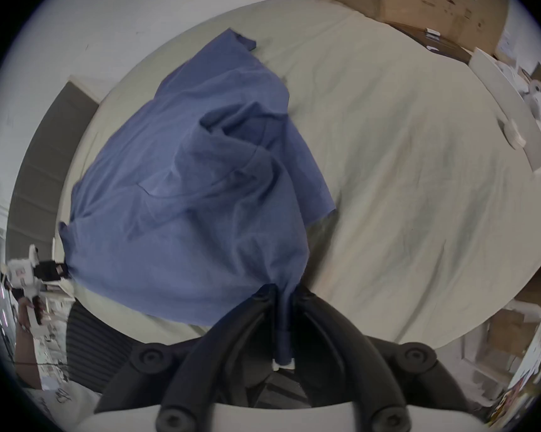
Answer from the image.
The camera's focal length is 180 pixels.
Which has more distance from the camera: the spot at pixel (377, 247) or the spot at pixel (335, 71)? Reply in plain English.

The spot at pixel (335, 71) is the more distant one.

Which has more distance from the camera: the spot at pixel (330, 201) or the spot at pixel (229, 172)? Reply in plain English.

The spot at pixel (229, 172) is the more distant one.

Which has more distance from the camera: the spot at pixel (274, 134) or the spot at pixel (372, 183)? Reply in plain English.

The spot at pixel (274, 134) is the more distant one.

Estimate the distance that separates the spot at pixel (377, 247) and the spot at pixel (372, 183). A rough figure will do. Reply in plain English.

Approximately 2 inches.

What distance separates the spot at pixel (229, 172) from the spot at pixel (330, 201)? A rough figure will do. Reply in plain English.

The distance is about 4 inches.

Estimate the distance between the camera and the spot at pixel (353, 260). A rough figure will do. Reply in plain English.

Maybe 5 inches.

